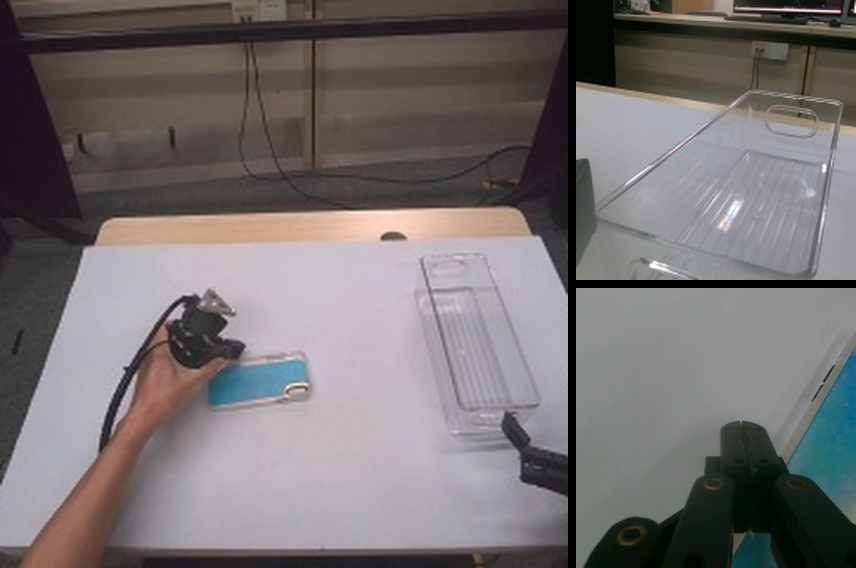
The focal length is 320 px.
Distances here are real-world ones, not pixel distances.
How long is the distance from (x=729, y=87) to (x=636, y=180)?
59.06 inches

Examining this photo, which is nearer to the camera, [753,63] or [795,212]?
[795,212]

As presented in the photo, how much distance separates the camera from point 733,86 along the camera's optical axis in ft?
5.341

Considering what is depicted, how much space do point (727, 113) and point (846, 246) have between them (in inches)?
5.74

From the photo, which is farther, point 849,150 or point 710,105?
point 710,105

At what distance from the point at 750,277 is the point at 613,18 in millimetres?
1430

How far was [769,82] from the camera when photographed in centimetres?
156.9

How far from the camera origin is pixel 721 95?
65.57 inches

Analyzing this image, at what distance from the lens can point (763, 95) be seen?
13.65 inches

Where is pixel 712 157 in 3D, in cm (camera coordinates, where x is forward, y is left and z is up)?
(27.4, 0.2, -1.5)

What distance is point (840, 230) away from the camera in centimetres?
25.1

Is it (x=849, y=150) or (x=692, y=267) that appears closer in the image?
(x=692, y=267)

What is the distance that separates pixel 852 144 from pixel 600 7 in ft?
4.170

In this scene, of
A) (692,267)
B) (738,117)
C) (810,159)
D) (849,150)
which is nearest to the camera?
(692,267)

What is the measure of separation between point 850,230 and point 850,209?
1.16 inches

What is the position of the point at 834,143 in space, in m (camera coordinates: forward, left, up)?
(0.225, -0.083, -0.002)

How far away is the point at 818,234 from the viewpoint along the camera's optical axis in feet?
0.426

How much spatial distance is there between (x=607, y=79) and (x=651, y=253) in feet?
4.766

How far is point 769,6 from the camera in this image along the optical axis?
5.811 ft

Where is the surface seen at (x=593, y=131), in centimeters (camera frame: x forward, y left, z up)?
(42.3, 16.0, 1.1)

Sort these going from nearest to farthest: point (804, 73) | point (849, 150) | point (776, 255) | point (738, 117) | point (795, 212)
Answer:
point (776, 255)
point (795, 212)
point (738, 117)
point (849, 150)
point (804, 73)

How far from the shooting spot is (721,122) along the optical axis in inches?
11.00

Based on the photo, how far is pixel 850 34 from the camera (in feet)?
3.491
